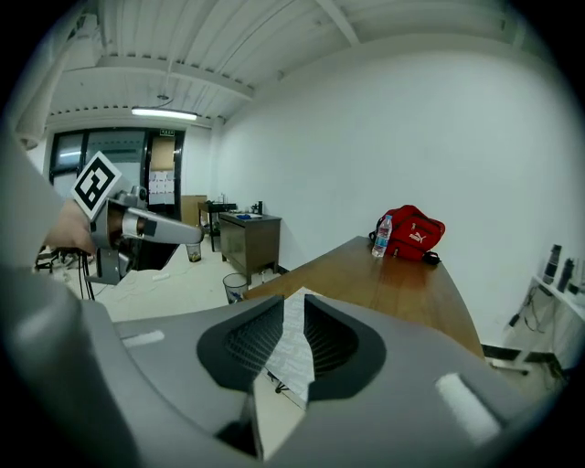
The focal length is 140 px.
Measured from the camera, the point at column 355, row 154 is 97 centimetres away.
As the crow flies, the point at column 186, row 154 to the point at column 175, row 278 is 288 centimetres.
The point at column 340, row 176 has a depth from the camera of 108 centimetres.
The distance between the lens and the point at column 197, row 191 is 293 centimetres.
The point at column 364, row 116 sits 84 centimetres from the camera.
Depth comparison of the point at column 175, row 278 and the point at column 377, row 197: the farther is the point at column 175, row 278.
The estimated depth of the point at column 186, row 154 from the camera is 256 centimetres.
